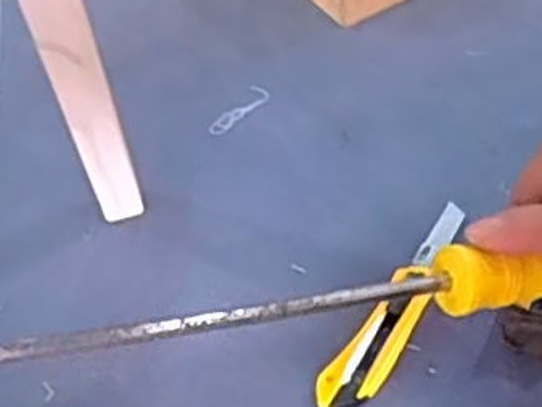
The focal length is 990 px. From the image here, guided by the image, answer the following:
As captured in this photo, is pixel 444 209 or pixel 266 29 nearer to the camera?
pixel 444 209

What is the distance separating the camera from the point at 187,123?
0.872 meters

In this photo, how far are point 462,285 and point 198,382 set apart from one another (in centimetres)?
38.3

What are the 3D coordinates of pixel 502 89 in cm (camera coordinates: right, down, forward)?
(20.2, -10.0, 86.5)

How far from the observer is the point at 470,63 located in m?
0.893

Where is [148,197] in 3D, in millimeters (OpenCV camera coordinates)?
(-99, -5, 809)

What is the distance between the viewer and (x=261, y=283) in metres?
0.735

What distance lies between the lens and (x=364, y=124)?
2.805ft

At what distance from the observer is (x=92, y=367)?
28.02 inches

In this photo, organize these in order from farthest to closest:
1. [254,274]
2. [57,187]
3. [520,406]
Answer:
[57,187] > [254,274] > [520,406]

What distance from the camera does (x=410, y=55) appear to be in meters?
0.908

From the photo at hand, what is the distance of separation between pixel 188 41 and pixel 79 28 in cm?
27.2

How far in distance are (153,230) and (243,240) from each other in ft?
0.248

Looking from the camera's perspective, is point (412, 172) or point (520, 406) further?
point (412, 172)

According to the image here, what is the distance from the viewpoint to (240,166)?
827 millimetres

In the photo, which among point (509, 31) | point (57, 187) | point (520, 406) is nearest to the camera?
point (520, 406)

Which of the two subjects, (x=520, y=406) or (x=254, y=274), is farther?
(x=254, y=274)

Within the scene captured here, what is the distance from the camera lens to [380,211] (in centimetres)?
77.3

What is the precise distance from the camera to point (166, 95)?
2.926 feet

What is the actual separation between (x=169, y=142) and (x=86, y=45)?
0.175m

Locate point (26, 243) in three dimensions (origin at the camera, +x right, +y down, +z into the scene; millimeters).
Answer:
(-191, 31, 783)

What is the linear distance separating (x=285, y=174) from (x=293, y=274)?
11.1 centimetres

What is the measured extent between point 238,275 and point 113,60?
0.283 m
